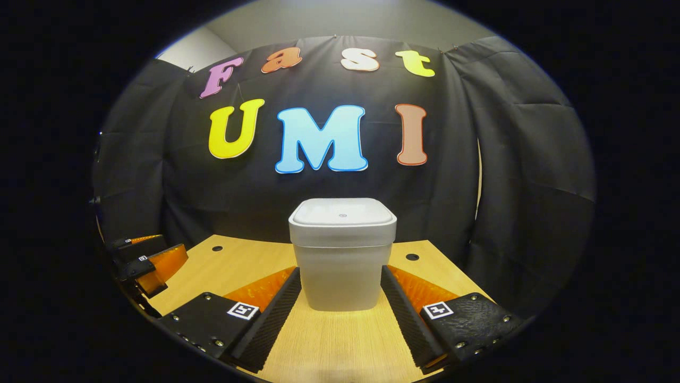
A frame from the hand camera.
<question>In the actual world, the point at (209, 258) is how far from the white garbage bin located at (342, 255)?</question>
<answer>about 591 millimeters</answer>
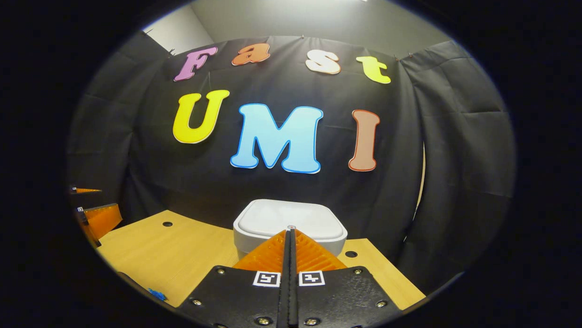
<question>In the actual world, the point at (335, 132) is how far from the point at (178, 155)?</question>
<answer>about 724 millimeters</answer>
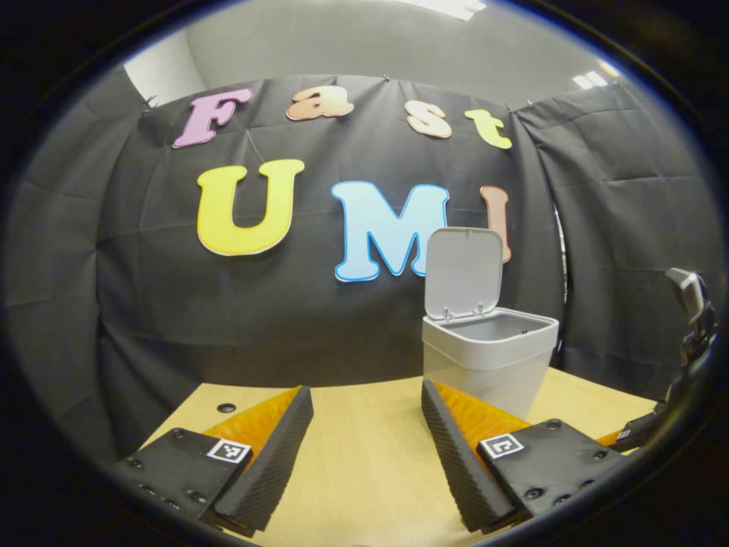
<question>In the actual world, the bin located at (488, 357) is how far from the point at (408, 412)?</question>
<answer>about 370 millimeters</answer>
